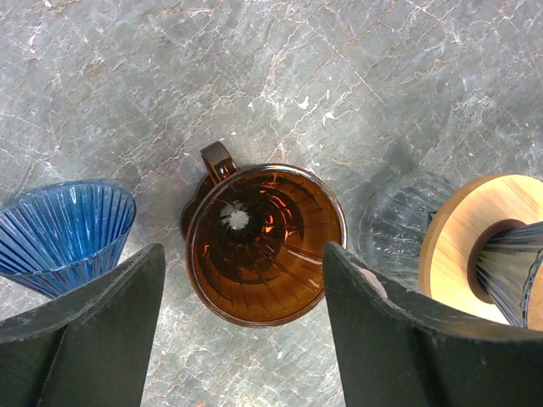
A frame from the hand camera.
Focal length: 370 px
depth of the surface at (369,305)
9.3 centimeters.
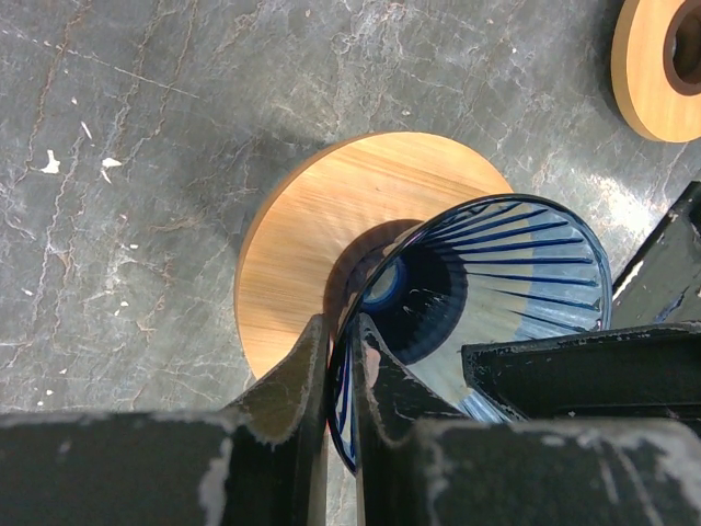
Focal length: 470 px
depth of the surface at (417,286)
19.7 centimeters.
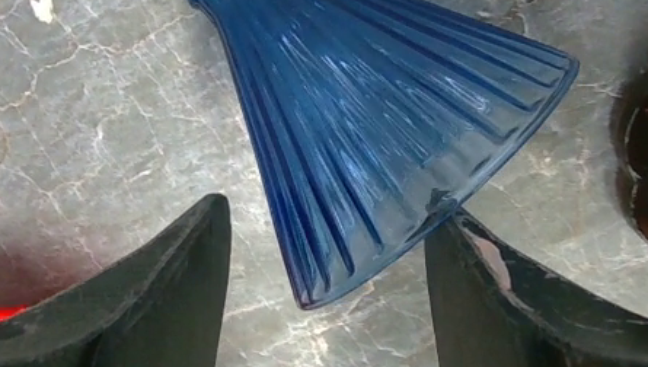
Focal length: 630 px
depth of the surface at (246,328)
24.8 centimeters.
